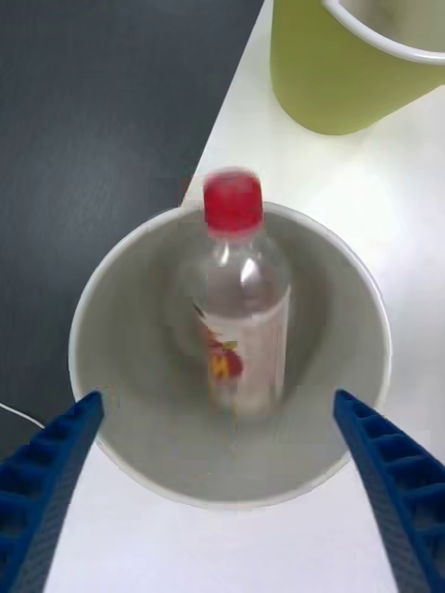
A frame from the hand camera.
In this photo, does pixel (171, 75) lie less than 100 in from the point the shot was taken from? Yes.
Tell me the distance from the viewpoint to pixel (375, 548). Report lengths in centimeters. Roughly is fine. 51 cm.
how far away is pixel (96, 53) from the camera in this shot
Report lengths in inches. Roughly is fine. 42 in.
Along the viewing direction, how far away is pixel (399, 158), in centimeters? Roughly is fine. 44 cm.
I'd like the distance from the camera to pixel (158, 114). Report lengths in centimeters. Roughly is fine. 108 cm.
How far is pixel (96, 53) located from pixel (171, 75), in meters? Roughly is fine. 0.24 m.
